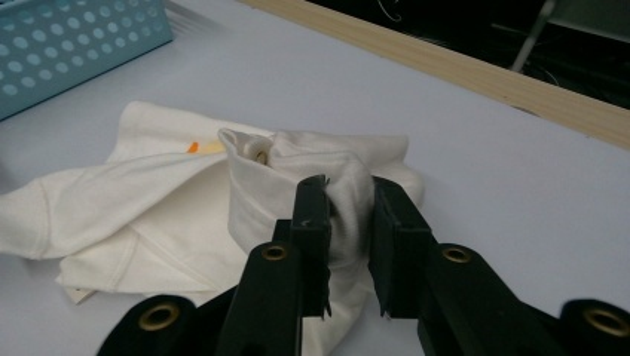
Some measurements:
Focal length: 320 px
Question: Tell me the distance from the viewpoint to pixel column 354, row 192. (in millimeters) Answer in a sentence.
Answer: The camera is 96 mm from pixel column 354, row 192.

Question: Estimate the camera's range to pixel column 211, row 89. (in millimeters) Tell me briefly.
Answer: Close to 316 mm.

Question: Distance from camera: which is greater, pixel column 33, row 111 or pixel column 442, row 251? Answer in a sentence.
Answer: Pixel column 33, row 111 is farther.

Question: Report the depth value at pixel column 363, row 27. (in millimeters) Tell me briefly.
Answer: Maybe 430 mm.

Question: Tell me how far into the scene pixel column 413, row 238 sits, measured from the camera. (in millimeters) Tell me briefly.
Answer: About 72 mm from the camera.

Question: How far do you reckon pixel column 442, row 251 is from pixel column 388, row 295 (millimeters)? Tell me briefly.
Answer: Just about 17 mm.

Question: How far do you reckon pixel column 33, row 111 is from pixel column 354, row 192 (millimeters)? Tell me briefly.
Answer: roughly 350 mm

